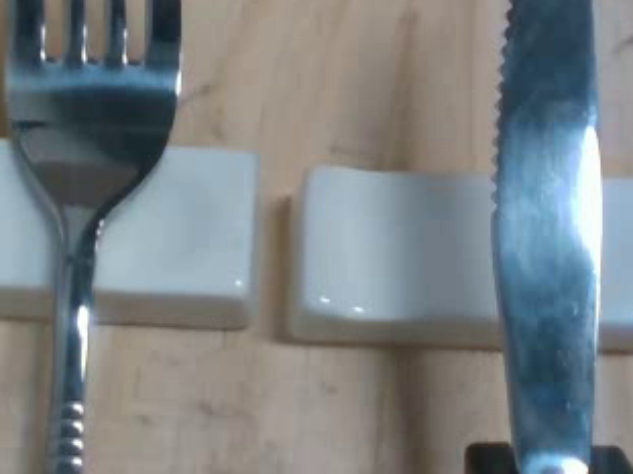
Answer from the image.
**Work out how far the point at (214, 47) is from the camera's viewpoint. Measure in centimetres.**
26.7 cm

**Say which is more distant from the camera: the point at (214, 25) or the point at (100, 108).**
The point at (214, 25)

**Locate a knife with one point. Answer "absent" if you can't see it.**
(548, 216)

